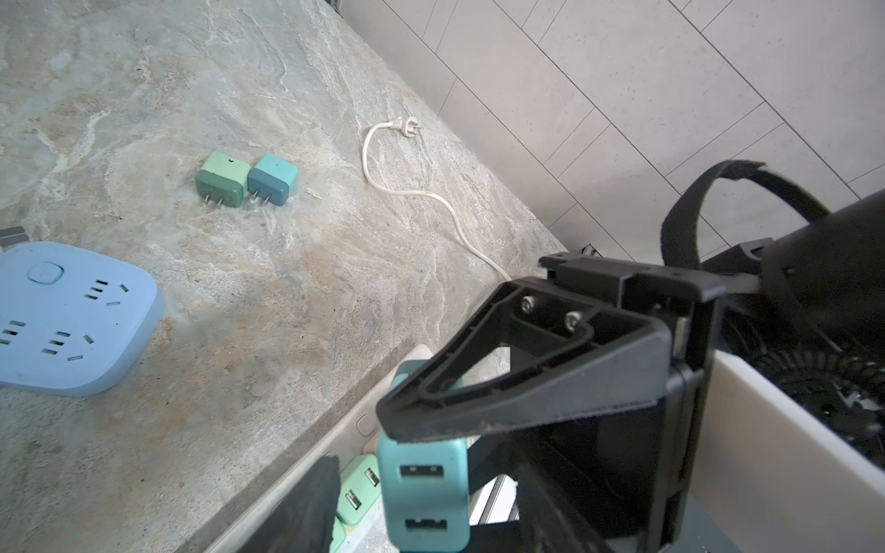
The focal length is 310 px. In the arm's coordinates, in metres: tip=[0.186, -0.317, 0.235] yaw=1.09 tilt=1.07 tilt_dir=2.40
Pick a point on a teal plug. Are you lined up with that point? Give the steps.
Teal plug: pixel (425, 496)
Spot straight below the gripper: (424, 473)
Error right in the image ≈ 0.000 m
Error up in the image ≈ -0.006 m
Image right, in the arm's axes = (cos(yaw), sin(yaw)) = (cos(1.09), sin(1.09)) = (0.462, 0.887)
Image up, in the arm's axes = (-sin(yaw), cos(yaw)) = (-0.887, 0.462)
Move = error right · image right + error up · image up = 0.000 · (0.462, 0.887) + (-0.006) · (-0.887, 0.462) = (0.005, -0.003) m
Target = tip + move = (0.186, -0.317) + (0.005, -0.003) = (0.191, -0.320) m
Distance to move = √(0.005² + (-0.003)²) = 0.006 m
Lined up (within 0.02 m)? 0.006 < 0.02, so yes
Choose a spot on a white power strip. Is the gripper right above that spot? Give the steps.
White power strip: pixel (345, 442)
Spot straight below the gripper: (424, 473)
Error right in the image ≈ 0.017 m (as if seen from straight overhead; perspective puts the point's pixel left of the landing spot)
Error up in the image ≈ 0.032 m
Image right, in the arm's axes = (cos(yaw), sin(yaw)) = (cos(1.09), sin(1.09)) = (0.462, 0.887)
Image up, in the arm's axes = (-sin(yaw), cos(yaw)) = (-0.887, 0.462)
Move = error right · image right + error up · image up = 0.017 · (0.462, 0.887) + 0.032 · (-0.887, 0.462) = (-0.021, 0.030) m
Target = tip + move = (0.186, -0.317) + (-0.021, 0.030) = (0.165, -0.287) m
Distance to move = √((-0.021)² + 0.030²) = 0.037 m
Lined up (within 0.02 m)? 0.037 ≥ 0.02, so no
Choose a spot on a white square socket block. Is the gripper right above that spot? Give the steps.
White square socket block: pixel (81, 304)
Spot straight below the gripper: (424, 473)
Error right in the image ≈ -0.194 m
Error up in the image ≈ 0.112 m
Image right, in the arm's axes = (cos(yaw), sin(yaw)) = (cos(1.09), sin(1.09)) = (0.462, 0.887)
Image up, in the arm's axes = (-sin(yaw), cos(yaw)) = (-0.887, 0.462)
Move = error right · image right + error up · image up = -0.194 · (0.462, 0.887) + 0.112 · (-0.887, 0.462) = (-0.189, -0.120) m
Target = tip + move = (0.186, -0.317) + (-0.189, -0.120) = (-0.003, -0.437) m
Distance to move = √((-0.189)² + (-0.120)²) = 0.224 m
Lined up (within 0.02 m)? 0.224 ≥ 0.02, so no
